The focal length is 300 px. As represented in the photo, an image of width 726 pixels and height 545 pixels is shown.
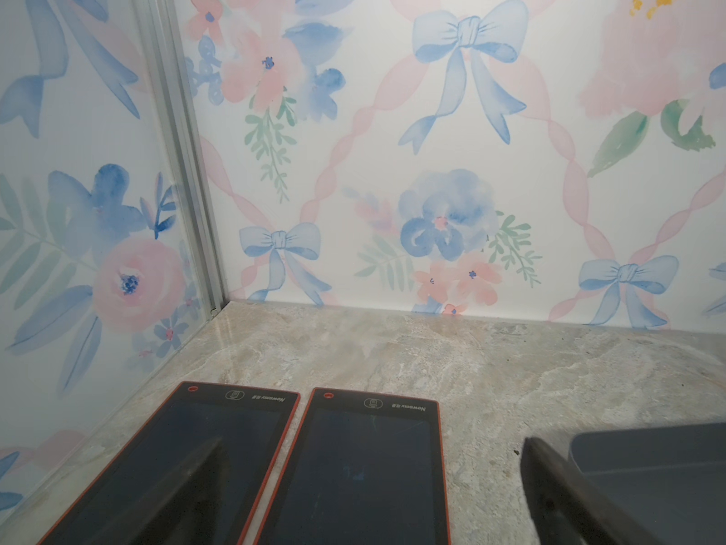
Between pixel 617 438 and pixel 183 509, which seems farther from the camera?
pixel 617 438

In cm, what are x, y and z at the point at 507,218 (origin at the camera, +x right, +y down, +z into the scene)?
(22.5, -7.8, 46.6)

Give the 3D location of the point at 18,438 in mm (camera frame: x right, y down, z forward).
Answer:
(-325, 147, 299)

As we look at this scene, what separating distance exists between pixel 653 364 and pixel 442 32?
49.7 centimetres

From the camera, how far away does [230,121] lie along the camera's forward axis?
0.482 m

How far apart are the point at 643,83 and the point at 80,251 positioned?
0.709 m

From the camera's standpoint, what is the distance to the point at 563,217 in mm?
454

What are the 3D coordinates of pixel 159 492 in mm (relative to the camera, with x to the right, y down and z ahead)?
(-46, 47, 71)

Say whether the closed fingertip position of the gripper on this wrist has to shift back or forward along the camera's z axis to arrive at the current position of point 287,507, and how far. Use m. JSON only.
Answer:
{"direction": "forward", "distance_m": 0.150}

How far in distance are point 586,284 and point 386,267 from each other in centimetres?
32.9

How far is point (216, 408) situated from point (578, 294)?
1.804 ft

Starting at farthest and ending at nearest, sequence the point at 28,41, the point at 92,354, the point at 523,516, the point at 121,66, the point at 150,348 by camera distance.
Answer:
the point at 150,348
the point at 121,66
the point at 92,354
the point at 28,41
the point at 523,516

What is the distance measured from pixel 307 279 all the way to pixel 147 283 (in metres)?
0.231

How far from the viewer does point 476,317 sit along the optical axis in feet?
1.658

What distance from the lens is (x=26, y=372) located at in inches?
11.95

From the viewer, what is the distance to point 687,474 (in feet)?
0.842

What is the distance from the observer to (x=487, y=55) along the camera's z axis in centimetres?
40.0

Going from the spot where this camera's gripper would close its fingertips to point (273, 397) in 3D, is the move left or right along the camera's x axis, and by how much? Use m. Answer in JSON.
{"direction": "left", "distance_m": 0.104}

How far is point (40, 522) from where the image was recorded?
0.800 feet

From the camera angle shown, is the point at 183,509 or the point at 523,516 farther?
the point at 523,516

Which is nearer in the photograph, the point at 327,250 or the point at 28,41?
the point at 28,41

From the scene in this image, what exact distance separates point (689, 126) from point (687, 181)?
71 millimetres

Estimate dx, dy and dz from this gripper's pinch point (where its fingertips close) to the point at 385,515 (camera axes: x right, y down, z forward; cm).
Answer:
(1.4, 12.8, 14.2)

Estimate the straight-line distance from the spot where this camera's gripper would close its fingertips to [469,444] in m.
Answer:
0.245

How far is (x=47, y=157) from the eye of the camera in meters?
0.318

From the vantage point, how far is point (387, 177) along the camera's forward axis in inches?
18.53

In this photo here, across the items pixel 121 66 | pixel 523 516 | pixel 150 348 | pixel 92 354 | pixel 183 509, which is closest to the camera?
pixel 183 509
